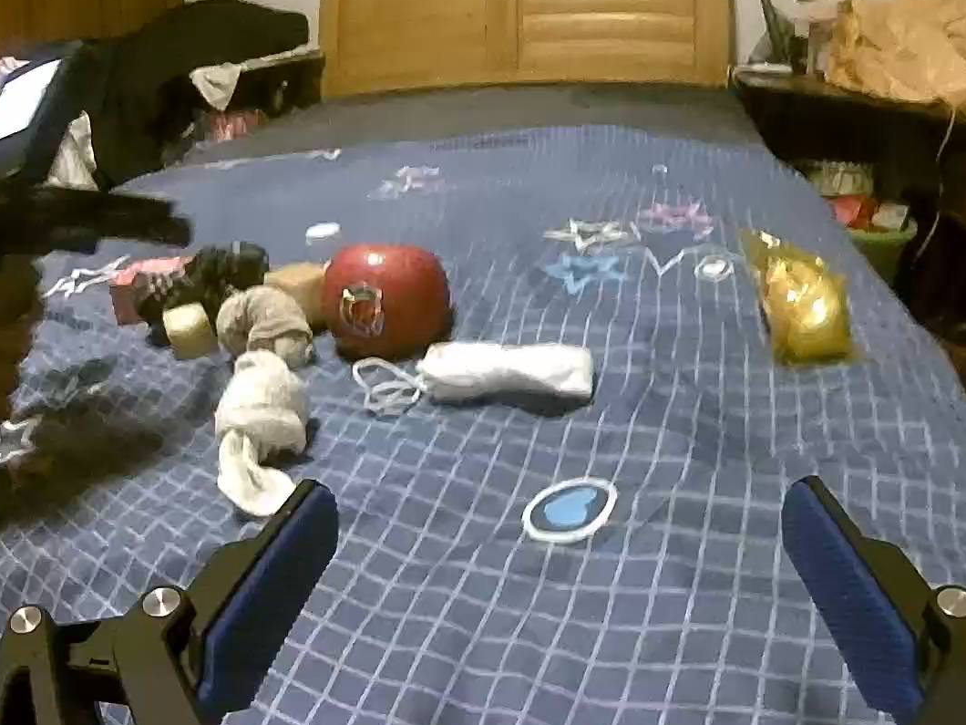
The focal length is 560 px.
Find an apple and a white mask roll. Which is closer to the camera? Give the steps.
Apple: at (385, 300), depth ≈ 30.6 cm
White mask roll: at (507, 373), depth ≈ 26.8 cm
Compare the depths: 26.8 < 30.6
Closer to the camera: white mask roll
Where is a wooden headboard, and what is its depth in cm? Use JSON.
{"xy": [525, 13], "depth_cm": 172.7}
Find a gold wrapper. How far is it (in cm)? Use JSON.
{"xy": [803, 300], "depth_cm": 28.9}
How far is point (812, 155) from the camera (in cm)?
123.6
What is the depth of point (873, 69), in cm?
120.3
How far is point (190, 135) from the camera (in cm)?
151.1
